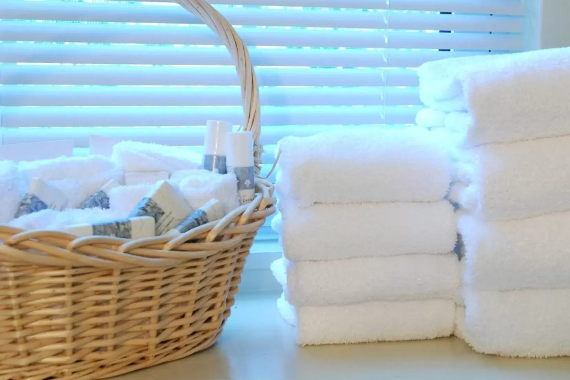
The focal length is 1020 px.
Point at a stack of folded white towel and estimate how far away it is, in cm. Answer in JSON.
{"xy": [365, 238], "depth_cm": 105.2}
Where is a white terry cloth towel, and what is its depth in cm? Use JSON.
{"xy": [368, 279], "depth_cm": 105.4}
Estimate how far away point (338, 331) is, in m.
1.070
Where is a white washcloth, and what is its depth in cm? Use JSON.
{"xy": [365, 230], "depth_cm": 105.1}
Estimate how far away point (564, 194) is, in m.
1.029
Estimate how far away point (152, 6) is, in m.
1.211
